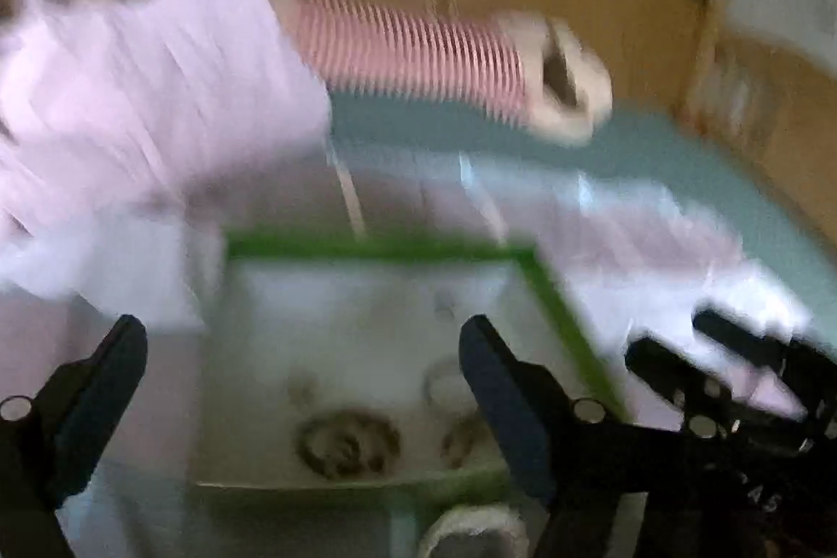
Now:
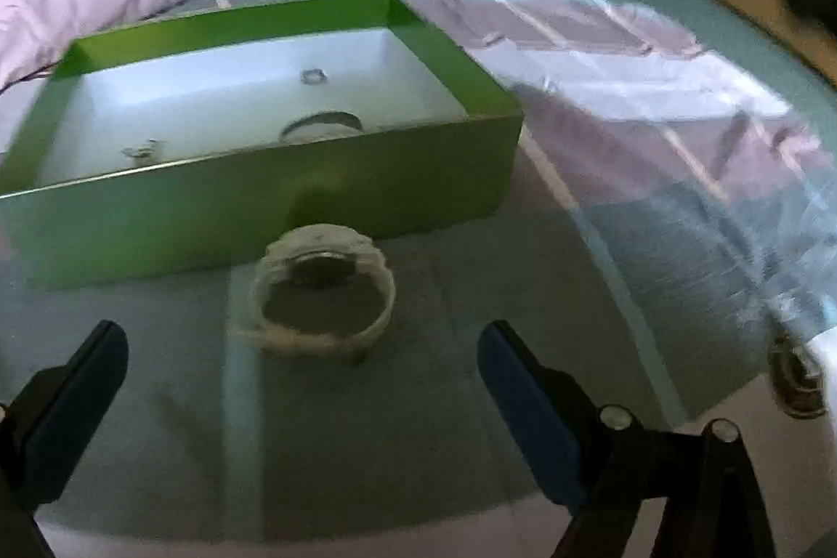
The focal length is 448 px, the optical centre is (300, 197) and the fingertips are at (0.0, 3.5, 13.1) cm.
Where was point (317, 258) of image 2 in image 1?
[483, 537]
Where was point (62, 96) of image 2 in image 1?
[221, 314]
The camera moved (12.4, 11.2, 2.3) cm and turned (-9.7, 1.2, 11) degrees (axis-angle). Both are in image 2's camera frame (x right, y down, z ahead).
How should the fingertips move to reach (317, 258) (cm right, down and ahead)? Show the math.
In image 1: (483, 537)
Lens distortion: too large to triangulate
Estimated depth ≈ 20.5 cm
Right of the camera = (x - centre x) × depth / focal length = (317 - 300) × 20.5 / 448 = 0.8 cm
Down from the camera = (y - centre y) × depth / focal length = (258 - 197) × 20.5 / 448 = 2.8 cm
Offset = (right, down, depth) - fingertips = (0.8, 2.8, 20.5) - (0.0, 3.5, 13.1) = (0.8, -0.7, 7.4) cm
Is that point where the fingertips would close? no
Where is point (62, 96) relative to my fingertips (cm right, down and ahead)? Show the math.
In image 1: (221, 314)
Lens distortion: too large to triangulate
Estimated depth ≈ 29.1 cm
Right of the camera ≈ -17.6 cm
Down from the camera ≈ -7.4 cm
Offset = (right, down, depth) - fingertips = (-17.6, -7.4, 29.1) - (0.0, 3.5, 13.1) = (-17.6, -10.9, 16.0) cm
Is that point where the fingertips would close? no
